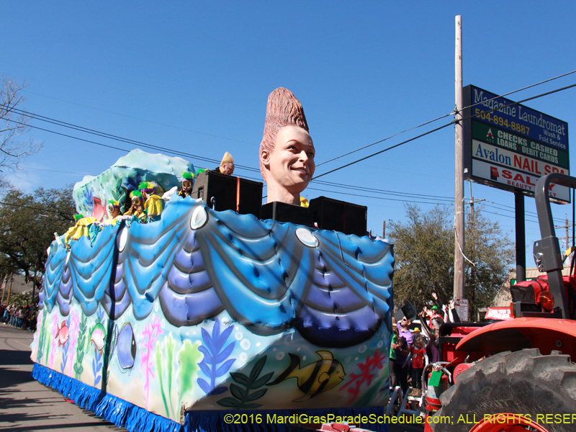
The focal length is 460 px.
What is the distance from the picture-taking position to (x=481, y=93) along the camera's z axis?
13123mm

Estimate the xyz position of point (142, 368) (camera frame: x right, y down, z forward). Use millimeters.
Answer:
(-1605, 1677, 5036)

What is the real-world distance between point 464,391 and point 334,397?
2.37 metres

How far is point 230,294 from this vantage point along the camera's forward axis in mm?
4435

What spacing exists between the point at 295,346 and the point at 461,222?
6.91 metres

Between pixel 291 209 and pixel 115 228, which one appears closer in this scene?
pixel 291 209

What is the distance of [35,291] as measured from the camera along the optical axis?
4455 cm

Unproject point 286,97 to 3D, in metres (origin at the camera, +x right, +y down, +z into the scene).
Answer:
(-0.03, -1.68, 6.50)

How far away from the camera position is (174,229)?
490 centimetres

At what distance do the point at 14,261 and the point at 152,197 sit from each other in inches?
1237

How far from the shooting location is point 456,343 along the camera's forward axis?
4136 mm

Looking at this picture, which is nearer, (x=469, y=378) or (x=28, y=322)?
(x=469, y=378)

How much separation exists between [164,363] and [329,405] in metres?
1.82

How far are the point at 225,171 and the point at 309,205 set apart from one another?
2322 millimetres

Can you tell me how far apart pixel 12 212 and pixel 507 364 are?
34926mm

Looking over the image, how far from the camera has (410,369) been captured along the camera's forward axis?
986cm

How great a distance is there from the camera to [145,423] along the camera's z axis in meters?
4.87

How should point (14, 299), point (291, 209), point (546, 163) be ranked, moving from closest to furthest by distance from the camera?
1. point (291, 209)
2. point (546, 163)
3. point (14, 299)

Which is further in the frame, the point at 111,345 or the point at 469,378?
the point at 111,345

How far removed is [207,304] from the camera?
4.39 metres

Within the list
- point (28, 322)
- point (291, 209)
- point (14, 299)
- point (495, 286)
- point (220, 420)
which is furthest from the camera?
point (14, 299)

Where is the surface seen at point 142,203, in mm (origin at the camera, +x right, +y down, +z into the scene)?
(-2316, -200, 7265)

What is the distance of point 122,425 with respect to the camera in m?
5.28
